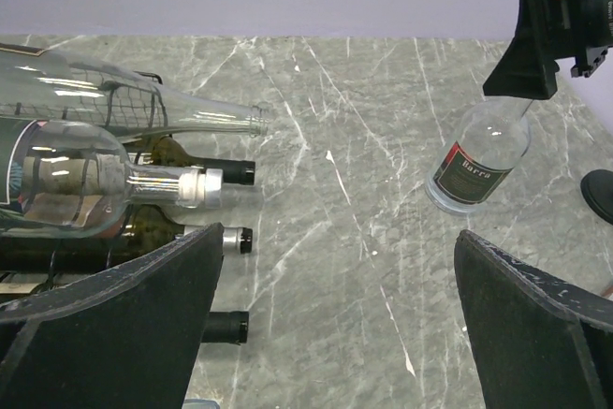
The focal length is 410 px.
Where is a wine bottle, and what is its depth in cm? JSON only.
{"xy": [51, 180], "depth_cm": 28.2}
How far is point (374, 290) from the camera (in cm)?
49.1
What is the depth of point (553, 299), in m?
0.084
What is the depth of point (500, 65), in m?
0.398
